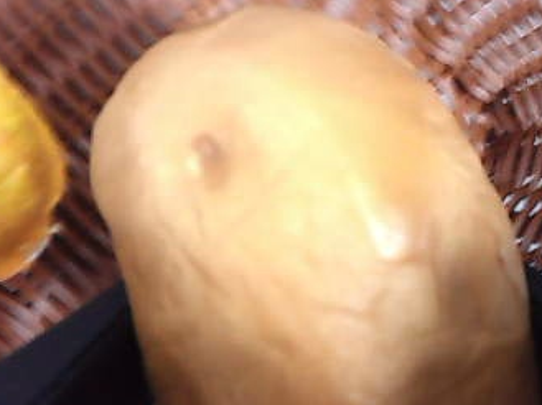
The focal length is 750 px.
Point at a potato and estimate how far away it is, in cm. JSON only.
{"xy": [302, 208], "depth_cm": 10.1}
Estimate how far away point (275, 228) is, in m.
0.101
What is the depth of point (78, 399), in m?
0.113
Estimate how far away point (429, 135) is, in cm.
11.4
